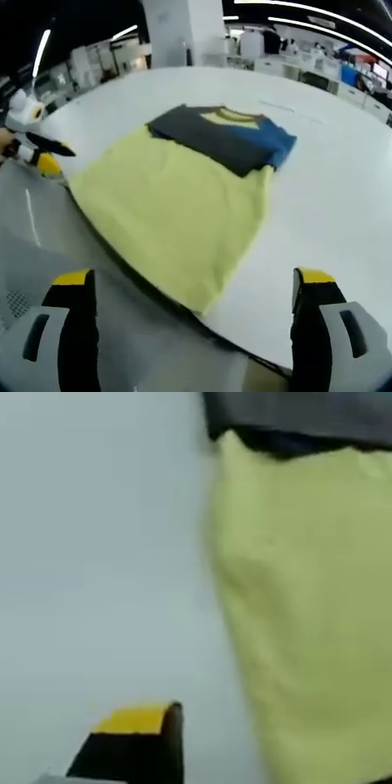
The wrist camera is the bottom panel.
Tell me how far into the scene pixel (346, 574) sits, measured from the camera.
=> 0.196 meters
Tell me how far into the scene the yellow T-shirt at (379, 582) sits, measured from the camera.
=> 0.191 meters
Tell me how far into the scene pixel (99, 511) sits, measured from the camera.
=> 0.225 meters
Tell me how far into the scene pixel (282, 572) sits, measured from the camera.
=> 0.196 meters
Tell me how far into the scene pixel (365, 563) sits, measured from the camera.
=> 0.198 meters
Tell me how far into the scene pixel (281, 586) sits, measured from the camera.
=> 0.192 meters
